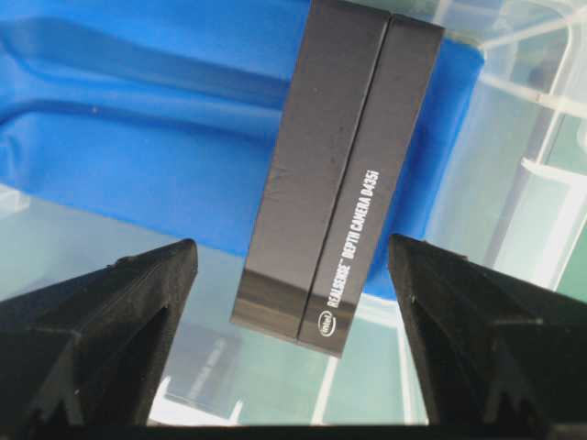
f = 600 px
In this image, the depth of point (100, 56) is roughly 339mm.
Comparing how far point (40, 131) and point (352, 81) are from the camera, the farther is point (40, 131).
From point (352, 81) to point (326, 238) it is 65mm.
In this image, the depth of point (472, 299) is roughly 102mm.
